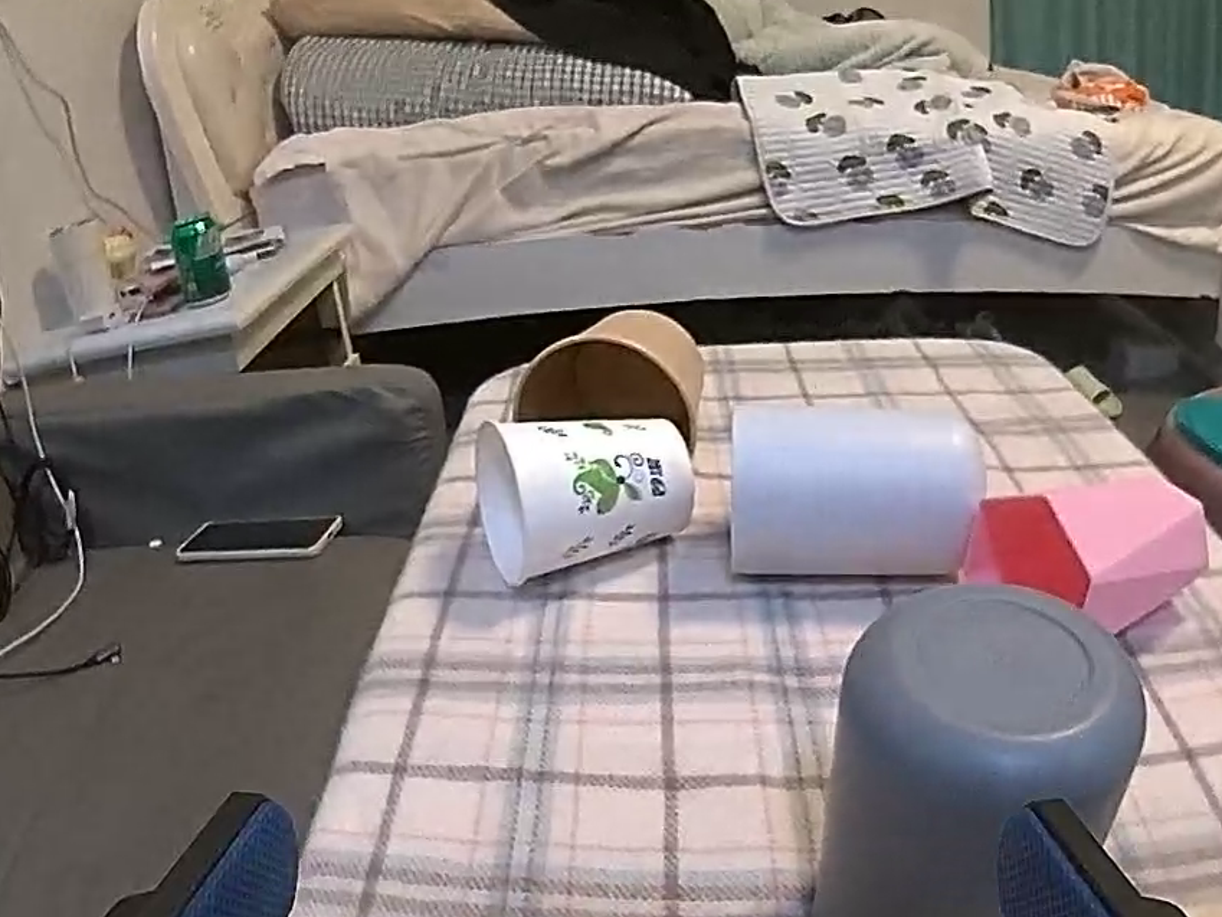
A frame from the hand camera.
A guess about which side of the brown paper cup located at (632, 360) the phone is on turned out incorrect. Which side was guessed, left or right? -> right
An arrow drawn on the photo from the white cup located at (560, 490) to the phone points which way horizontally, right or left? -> left
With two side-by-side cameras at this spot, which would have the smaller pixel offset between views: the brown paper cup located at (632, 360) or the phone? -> the phone
